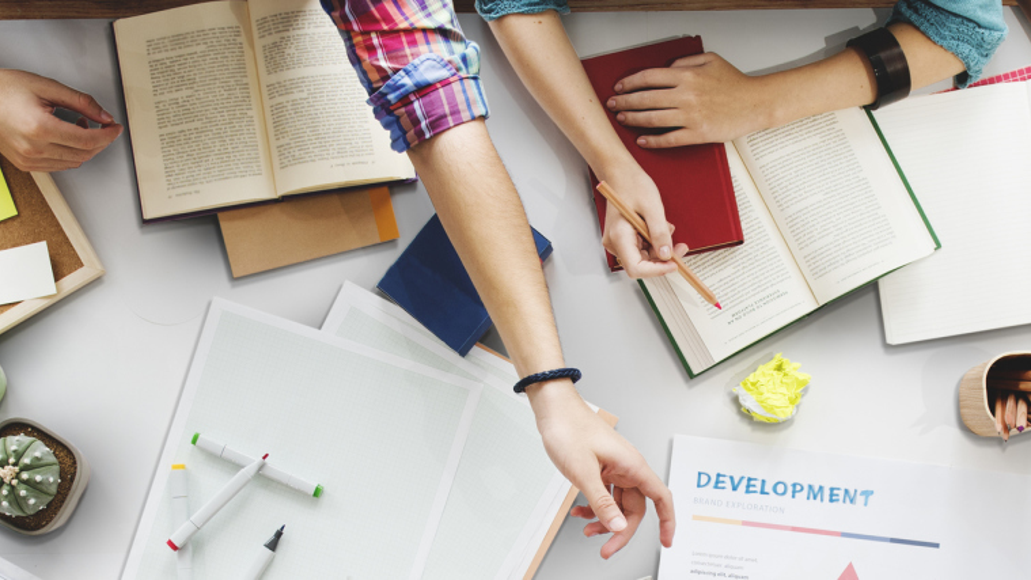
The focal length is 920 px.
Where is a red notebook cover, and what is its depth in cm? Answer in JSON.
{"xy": [675, 166], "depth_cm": 86.9}
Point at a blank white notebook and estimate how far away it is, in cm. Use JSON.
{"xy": [1030, 222], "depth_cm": 90.9}
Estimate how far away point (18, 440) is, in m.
0.84
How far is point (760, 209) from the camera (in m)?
0.89
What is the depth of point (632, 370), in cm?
90.4
